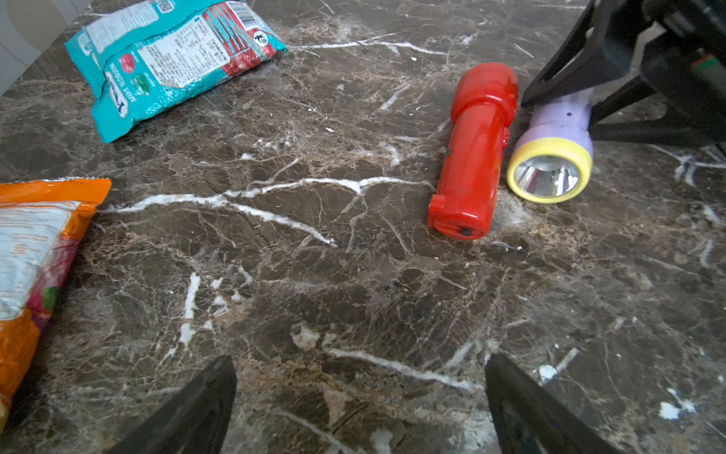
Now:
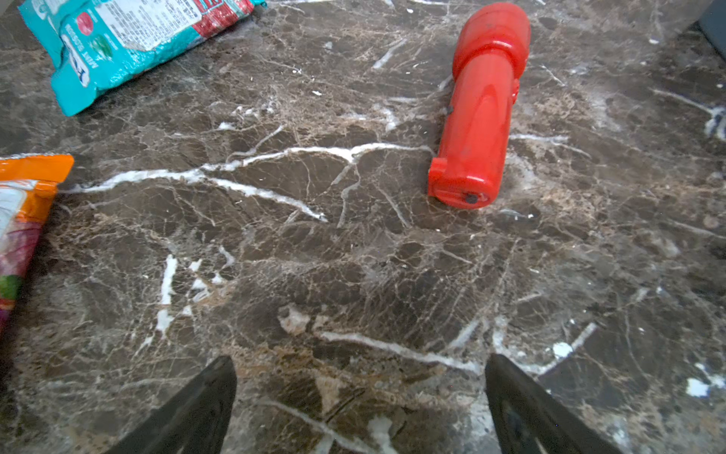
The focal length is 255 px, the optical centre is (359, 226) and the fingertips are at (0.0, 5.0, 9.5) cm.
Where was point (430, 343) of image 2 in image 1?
[428, 362]
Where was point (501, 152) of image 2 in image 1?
[492, 192]
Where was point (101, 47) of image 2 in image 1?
[140, 84]
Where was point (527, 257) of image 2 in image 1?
[516, 285]
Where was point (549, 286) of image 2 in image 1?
[536, 312]
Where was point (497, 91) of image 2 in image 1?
[489, 138]
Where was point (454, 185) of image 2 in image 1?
[451, 219]
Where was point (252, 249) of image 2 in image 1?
[268, 270]
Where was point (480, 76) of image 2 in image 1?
[474, 124]
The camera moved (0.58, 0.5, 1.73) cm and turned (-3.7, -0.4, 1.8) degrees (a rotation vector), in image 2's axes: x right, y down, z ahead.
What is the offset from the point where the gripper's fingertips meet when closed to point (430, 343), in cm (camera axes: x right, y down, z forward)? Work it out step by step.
In image 1: (428, 362)
Lens distortion: small
Corrected for the turn = (428, 362) rotated by (3.7, 0.4, -1.8) degrees = (432, 340)
Shift in y = 340 − 343 = -3 px, too small to triangulate
Depth ≈ 13.0 cm
Right of the camera ≈ 3.6 cm
Down from the camera ≈ 5.6 cm
From the fingertips = (right, down, depth) − fingertips = (3.6, 5.6, 13.0) − (0.0, 5.0, 9.5) = (3.6, 0.6, 3.5) cm
Would the fingertips close on that exact spot? no
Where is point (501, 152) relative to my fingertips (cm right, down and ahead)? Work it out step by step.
In image 1: (492, 192)
Lens distortion: small, but non-square pixels can throw off triangulation
Depth ≈ 13.7 cm
Right of the camera ≈ 7.6 cm
Down from the camera ≈ -3.7 cm
From the fingertips = (right, down, depth) − fingertips = (7.6, -3.7, 13.7) − (0.0, 5.0, 9.5) = (7.6, -8.7, 4.2) cm
Would the fingertips close on that exact spot? no
